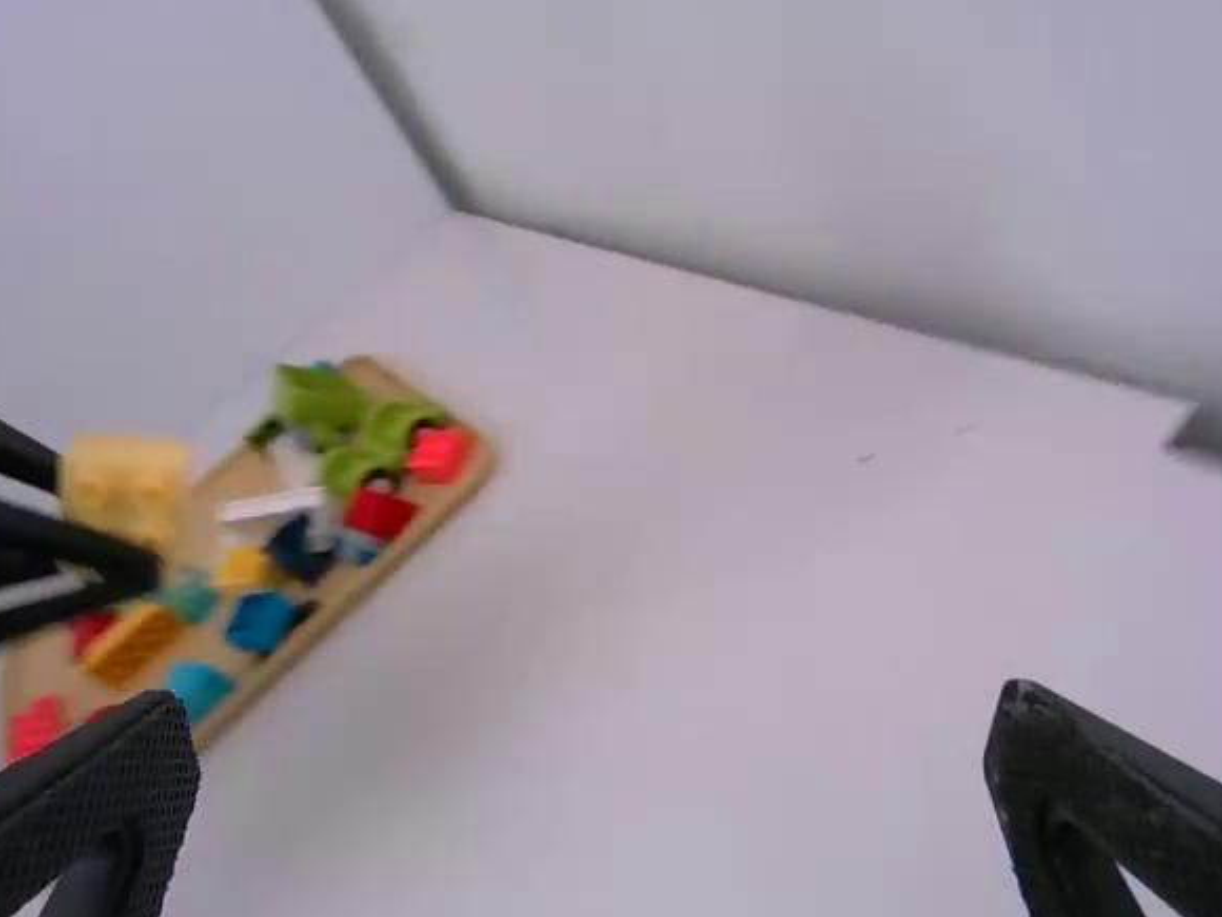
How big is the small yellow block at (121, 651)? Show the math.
True size ≈ 6.7 cm
Edges: (93, 675), (172, 609)
Apparent size = √((172 - 93)² + (675 - 609)²) = 103 px
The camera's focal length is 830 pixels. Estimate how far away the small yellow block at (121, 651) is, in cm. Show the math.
Distance from the camera = focal length × true size / apparent size = 830 × 6.7 / 103 = 54.0 cm
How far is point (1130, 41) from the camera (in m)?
0.292
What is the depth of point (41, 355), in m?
0.718
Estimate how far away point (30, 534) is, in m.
0.230
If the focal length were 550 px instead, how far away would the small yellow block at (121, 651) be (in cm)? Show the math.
Distance from the camera = focal length × true size / apparent size = 550 × 6.7 / 103 = 35.8 cm
